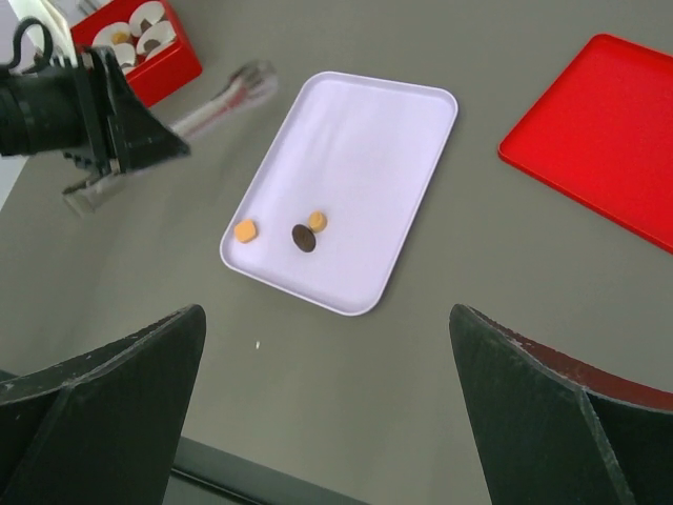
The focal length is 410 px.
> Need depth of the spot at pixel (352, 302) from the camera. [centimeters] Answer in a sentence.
The camera is separated from the spot at pixel (352, 302) by 46.0 centimetres.
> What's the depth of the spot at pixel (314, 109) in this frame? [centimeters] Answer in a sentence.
The distance from the camera to the spot at pixel (314, 109) is 57.0 centimetres.
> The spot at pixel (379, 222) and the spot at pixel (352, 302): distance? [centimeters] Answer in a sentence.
The real-world distance between the spot at pixel (379, 222) and the spot at pixel (352, 302) is approximately 9.9 centimetres.
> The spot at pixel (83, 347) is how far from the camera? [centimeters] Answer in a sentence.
From where the picture was taken, the spot at pixel (83, 347) is about 54.5 centimetres away.
